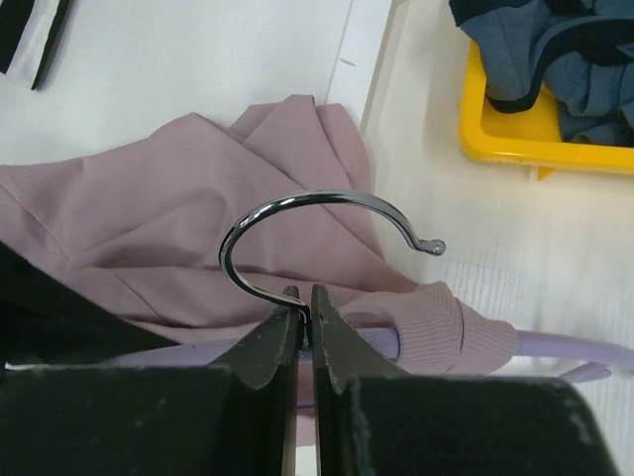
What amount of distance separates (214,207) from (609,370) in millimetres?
291

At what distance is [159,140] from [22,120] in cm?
15.8

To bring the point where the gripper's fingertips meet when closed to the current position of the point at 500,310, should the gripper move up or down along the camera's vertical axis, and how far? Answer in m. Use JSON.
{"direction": "down", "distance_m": 0.028}

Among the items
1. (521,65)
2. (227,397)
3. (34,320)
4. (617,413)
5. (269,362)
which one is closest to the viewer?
(227,397)

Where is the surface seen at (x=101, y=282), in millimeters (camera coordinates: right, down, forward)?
(-147, 28, 263)

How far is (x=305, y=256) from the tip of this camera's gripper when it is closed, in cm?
11.7

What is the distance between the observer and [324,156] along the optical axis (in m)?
0.261

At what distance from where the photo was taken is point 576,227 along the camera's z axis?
10.48 inches

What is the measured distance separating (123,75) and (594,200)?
15.21 inches

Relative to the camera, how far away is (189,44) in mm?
329

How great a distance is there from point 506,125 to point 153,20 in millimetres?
307

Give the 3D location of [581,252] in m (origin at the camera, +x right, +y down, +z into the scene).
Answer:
(0.182, 0.008, 0.264)

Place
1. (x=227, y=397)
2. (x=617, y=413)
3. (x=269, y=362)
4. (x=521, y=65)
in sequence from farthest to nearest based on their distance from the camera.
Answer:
(x=617, y=413) → (x=521, y=65) → (x=269, y=362) → (x=227, y=397)

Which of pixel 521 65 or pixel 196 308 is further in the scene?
pixel 196 308

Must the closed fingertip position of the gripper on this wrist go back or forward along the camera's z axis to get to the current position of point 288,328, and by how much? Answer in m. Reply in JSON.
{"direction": "back", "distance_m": 0.049}

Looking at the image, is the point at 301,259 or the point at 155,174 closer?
the point at 301,259

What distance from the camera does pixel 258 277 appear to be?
0.271 metres

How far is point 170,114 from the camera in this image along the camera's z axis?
1.065 feet

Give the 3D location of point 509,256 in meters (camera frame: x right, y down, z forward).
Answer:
(0.135, 0.011, 0.271)

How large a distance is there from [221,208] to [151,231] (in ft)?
0.178

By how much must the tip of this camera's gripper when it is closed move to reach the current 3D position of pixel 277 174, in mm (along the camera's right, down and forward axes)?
(-23, -66, 114)

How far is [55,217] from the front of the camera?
318 millimetres

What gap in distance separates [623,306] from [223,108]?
1.070 feet

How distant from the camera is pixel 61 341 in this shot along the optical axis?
0.145m

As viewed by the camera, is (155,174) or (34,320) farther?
(155,174)

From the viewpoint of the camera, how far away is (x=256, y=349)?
8.7 centimetres

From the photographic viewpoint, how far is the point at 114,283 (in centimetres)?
26.3
